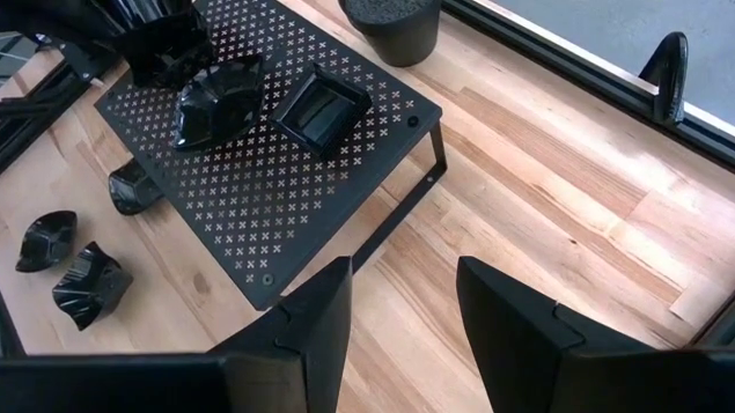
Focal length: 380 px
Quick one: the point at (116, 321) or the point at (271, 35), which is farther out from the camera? point at (116, 321)
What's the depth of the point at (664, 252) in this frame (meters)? 0.342
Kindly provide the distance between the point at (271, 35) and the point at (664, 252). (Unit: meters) 0.433
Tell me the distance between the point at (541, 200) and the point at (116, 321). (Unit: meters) 0.544
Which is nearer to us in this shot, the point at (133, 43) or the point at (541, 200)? point at (133, 43)
